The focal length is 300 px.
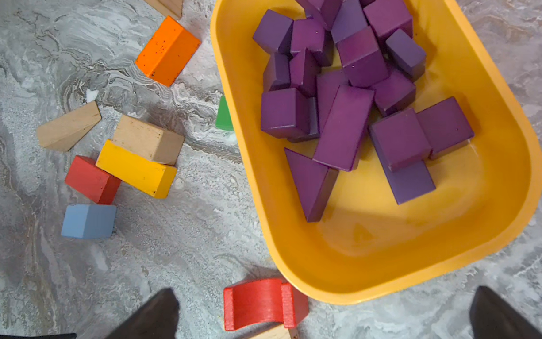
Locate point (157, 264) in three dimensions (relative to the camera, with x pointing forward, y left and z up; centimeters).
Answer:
(31.8, 10.4, -8.2)

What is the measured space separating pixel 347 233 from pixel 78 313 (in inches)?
11.37

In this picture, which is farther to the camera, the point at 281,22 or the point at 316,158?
the point at 281,22

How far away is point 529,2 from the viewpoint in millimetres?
191

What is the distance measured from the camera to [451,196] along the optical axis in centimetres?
20.1

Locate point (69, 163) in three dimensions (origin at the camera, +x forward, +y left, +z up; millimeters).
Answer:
(394, 230, 10)

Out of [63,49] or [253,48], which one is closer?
[253,48]

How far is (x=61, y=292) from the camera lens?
0.37m

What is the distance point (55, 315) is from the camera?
366mm

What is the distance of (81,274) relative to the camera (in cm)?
35.9

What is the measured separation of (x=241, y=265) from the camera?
277mm

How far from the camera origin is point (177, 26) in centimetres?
31.0

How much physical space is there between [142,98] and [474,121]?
33.5 cm

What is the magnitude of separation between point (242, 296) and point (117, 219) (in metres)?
0.17

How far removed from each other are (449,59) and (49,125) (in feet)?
1.39

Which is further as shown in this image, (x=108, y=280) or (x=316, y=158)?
(x=108, y=280)

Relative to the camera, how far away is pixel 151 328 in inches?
3.68

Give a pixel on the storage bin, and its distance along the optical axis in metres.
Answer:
(400, 270), 0.169 metres
